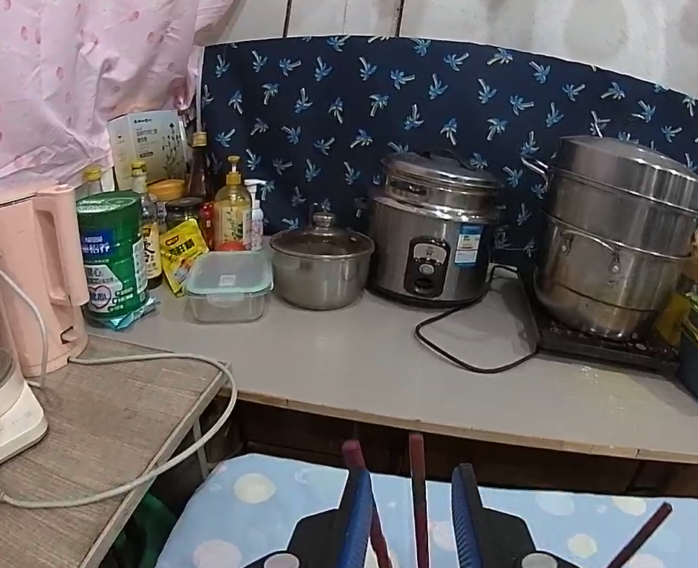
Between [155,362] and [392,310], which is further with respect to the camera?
[392,310]

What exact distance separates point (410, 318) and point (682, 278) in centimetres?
56.3

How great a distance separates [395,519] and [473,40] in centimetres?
104.4

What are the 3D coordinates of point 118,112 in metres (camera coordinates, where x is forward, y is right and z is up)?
(0.865, -0.509, 0.388)

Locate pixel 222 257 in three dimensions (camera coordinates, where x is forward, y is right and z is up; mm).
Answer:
(840, -238, 53)

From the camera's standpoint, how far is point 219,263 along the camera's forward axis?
80.6cm

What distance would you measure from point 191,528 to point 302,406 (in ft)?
0.71

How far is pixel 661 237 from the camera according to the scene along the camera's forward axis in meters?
0.60

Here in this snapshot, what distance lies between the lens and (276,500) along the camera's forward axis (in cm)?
45.3

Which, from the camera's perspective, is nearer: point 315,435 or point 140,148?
point 315,435

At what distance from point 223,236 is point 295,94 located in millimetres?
381

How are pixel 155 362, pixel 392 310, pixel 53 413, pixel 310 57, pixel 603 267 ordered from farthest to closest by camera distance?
pixel 310 57
pixel 392 310
pixel 603 267
pixel 155 362
pixel 53 413

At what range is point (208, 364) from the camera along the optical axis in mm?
585

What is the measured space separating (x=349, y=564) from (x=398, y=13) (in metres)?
1.18

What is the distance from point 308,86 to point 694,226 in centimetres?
86.1

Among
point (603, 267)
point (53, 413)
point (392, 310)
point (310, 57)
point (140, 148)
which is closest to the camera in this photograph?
point (53, 413)

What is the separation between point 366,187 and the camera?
107.4 cm

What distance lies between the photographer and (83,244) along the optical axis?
2.081ft

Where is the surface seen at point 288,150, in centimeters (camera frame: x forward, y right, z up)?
(110.2, -15.6, 33.4)

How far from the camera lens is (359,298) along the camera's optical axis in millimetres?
870

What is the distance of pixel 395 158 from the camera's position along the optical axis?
2.679 feet

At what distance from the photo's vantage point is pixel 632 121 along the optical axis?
2.803 ft

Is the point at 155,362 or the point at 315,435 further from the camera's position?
the point at 315,435
